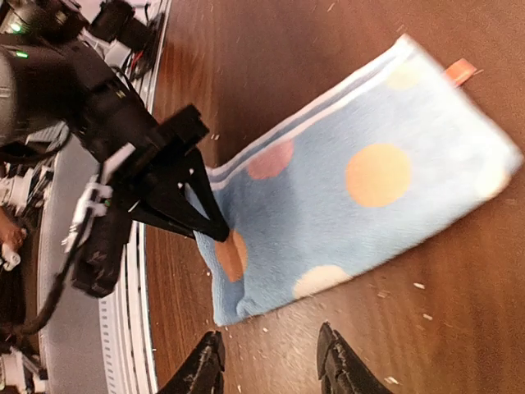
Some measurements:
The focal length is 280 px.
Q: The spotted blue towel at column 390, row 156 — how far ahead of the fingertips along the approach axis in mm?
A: Roughly 107 millimetres
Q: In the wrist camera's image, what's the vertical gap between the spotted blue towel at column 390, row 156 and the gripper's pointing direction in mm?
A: 42 millimetres up
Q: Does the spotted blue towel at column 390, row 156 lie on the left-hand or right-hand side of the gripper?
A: Right
